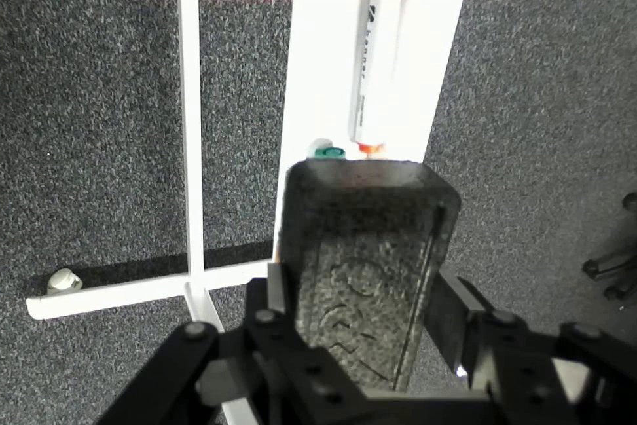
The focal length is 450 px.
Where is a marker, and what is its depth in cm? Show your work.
Pixel: (376, 51)
Edges: (354, 75), (391, 80)
Size in pixels = √((391 - 354)² + (80 - 75)²) = 37 px
True size ≈ 2.2 cm
Distance from the camera = focal length · true size / size in pixels = 450 · 2.2 / 37 = 26.8 cm
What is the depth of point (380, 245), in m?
0.138
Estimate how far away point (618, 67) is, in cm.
146.3
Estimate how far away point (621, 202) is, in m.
1.852
